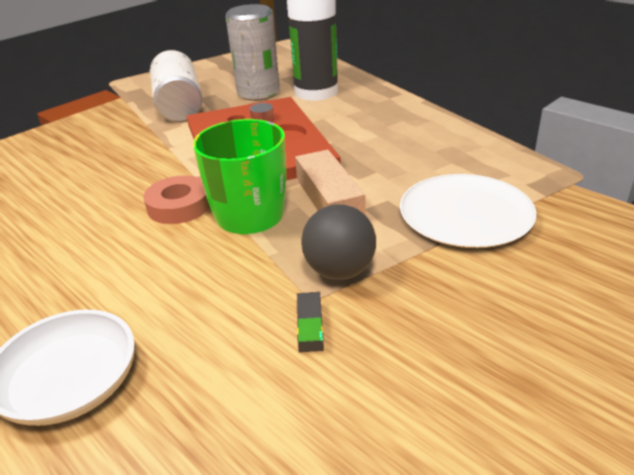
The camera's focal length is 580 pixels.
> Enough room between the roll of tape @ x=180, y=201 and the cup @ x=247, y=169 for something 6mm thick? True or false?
true
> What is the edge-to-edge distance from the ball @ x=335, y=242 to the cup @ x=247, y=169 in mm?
61mm
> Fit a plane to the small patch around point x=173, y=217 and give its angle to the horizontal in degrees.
90 deg
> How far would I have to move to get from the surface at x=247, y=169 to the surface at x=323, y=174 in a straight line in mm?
105mm
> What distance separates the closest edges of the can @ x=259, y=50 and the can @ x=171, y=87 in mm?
54mm
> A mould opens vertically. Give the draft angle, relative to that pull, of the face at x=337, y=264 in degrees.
0 deg
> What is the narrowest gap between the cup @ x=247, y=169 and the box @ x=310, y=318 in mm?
112mm
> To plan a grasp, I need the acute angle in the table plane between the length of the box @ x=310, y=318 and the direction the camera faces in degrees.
0 deg
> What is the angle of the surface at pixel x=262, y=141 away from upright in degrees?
2 deg
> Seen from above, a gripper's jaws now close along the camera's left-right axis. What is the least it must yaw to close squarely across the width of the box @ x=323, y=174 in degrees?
17 deg
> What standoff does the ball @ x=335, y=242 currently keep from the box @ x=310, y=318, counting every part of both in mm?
16mm
